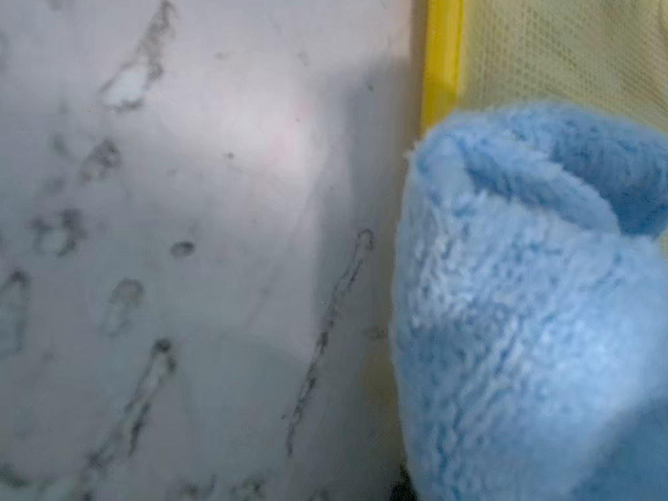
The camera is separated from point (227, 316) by 2.9 inches.
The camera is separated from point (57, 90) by 2.4 inches.
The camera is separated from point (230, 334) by 2.9 inches.
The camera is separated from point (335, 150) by 3.2 inches.
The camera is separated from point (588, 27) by 4.9 inches.
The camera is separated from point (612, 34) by 5.3 inches.
